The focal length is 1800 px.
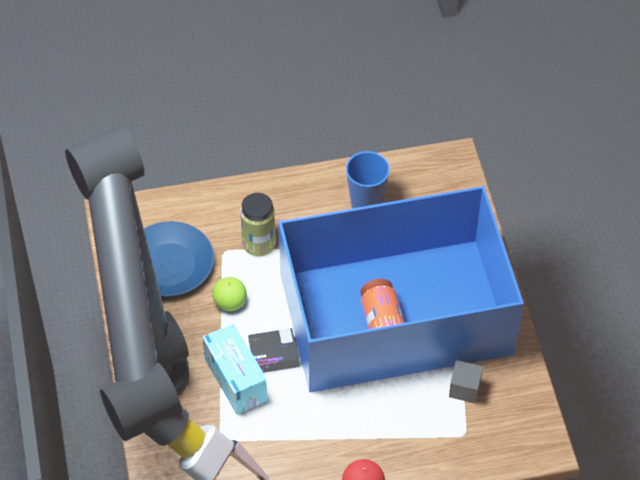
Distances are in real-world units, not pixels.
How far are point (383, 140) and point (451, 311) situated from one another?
107.4 cm

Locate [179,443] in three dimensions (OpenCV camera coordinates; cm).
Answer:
(-21.7, 31.5, 277.9)

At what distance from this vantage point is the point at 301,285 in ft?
10.922

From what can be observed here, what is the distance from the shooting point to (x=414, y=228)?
3.309m

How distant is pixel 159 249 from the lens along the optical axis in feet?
11.068

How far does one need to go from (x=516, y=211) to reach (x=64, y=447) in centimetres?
118.0

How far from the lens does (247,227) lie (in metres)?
3.297

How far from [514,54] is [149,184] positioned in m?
0.972

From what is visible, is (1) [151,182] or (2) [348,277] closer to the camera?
(2) [348,277]

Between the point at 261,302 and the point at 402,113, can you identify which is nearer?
the point at 261,302

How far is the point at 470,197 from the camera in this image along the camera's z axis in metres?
3.267

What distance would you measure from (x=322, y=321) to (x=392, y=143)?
43.11 inches

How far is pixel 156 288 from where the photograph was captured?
3030mm

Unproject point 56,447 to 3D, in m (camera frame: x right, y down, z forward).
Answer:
(-0.504, 0.397, 3.435)

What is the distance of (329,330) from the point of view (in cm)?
327.3

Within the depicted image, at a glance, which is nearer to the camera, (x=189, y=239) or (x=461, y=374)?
(x=461, y=374)

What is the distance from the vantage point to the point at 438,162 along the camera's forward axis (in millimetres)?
3500
